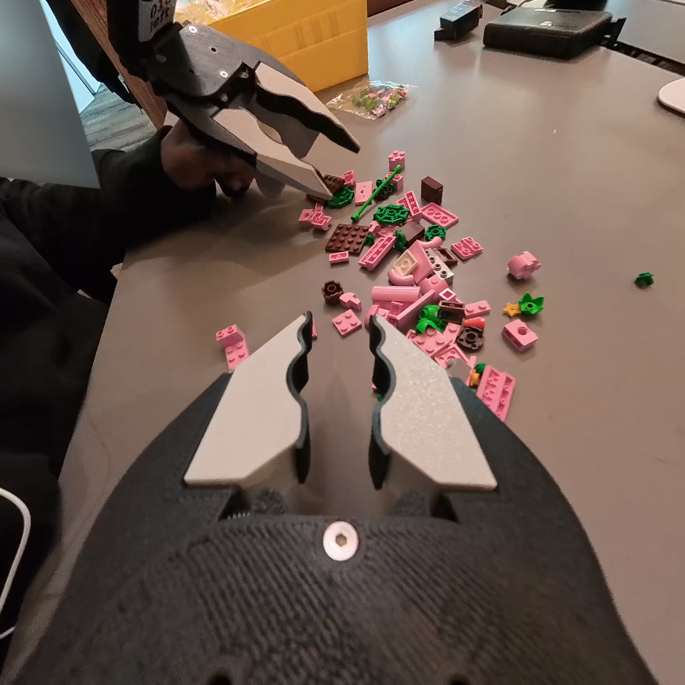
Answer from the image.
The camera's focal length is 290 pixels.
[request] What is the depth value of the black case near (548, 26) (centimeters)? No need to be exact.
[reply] around 33 cm
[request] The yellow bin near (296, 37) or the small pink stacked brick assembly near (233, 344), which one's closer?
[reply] the small pink stacked brick assembly
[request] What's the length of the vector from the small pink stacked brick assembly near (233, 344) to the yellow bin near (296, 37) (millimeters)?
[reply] around 433 mm
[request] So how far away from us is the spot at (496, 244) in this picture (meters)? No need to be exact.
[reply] around 0.22 m
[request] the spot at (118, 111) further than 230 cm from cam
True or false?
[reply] true
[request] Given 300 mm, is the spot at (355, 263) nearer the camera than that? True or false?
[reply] true
